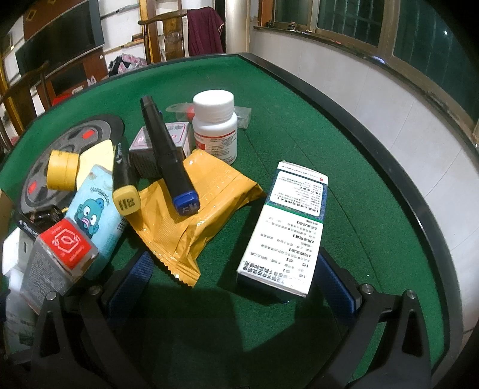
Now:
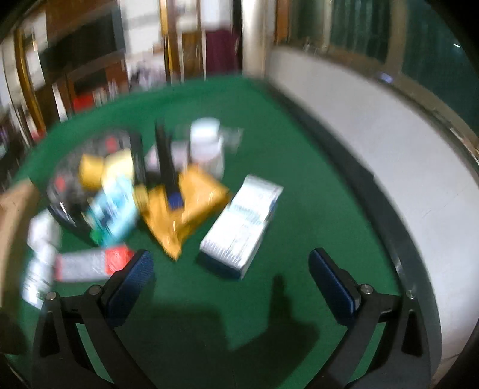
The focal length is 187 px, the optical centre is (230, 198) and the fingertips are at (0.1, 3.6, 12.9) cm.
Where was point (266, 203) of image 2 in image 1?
[316, 198]
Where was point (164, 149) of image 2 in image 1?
[157, 130]
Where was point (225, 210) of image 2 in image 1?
[263, 211]
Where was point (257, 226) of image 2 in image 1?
[314, 231]
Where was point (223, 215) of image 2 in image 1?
[263, 220]
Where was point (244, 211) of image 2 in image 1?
[290, 211]
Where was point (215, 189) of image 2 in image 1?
[235, 180]
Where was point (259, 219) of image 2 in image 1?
[314, 220]
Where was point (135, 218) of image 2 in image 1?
[119, 228]
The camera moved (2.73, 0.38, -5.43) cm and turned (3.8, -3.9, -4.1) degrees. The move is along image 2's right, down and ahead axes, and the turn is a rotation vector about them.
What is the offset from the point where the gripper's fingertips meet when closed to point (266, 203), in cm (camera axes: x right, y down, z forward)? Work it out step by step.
Match in image 1: (316, 198)
Lens distortion: small
Without the rotation = (316, 198) rotated by (-3.8, 3.9, 4.1) degrees = (332, 217)
Parallax in x = 332 − 266 = 66 px
Pixels from centre = 332 − 230 = 102 px
Depth = (focal length × move right − pixels from centre × move ahead) / parallax = (187 × 2.73 − 102 × (-5.43)) / 66 = (510.51 − (-553.86)) / 66 = 1064.37 / 66 = 16.1 cm
Right of the camera = (x − centre x) × depth / focal length = (266 − 230) × 16.1 / 187 = 3.1 cm
Down from the camera = (y − centre y) × depth / focal length = (203 − 198) × 16.1 / 187 = 0.4 cm
Offset = (right, down, depth) − fingertips = (3.1, 0.4, 16.1) − (0.1, 3.6, 12.9) = (3.0, -3.2, 3.2) cm
If I closed now, would that point be between the fingertips? no
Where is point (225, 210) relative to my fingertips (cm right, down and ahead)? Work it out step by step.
Match in image 1: (263, 211)
Lens distortion: small
Without the rotation = (263, 211) rotated by (-3.8, 3.9, 4.1) degrees = (275, 227)
Parallax in x = 275 − 225 = 50 px
Pixels from centre = 275 − 230 = 45 px
Depth = (focal length × move right − pixels from centre × move ahead) / parallax = (187 × 2.73 − 45 × (-5.43)) / 50 = (510.51 − (-244.35)) / 50 = 754.86 / 50 = 15.1 cm
Right of the camera = (x − centre x) × depth / focal length = (225 − 230) × 15.1 / 187 = -0.4 cm
Down from the camera = (y − centre y) × depth / focal length = (210 − 198) × 15.1 / 187 = 1.0 cm
Offset = (right, down, depth) − fingertips = (-0.4, 1.0, 15.1) − (0.1, 3.6, 12.9) = (-0.5, -2.6, 2.2) cm
If I closed now, would that point be between the fingertips? no
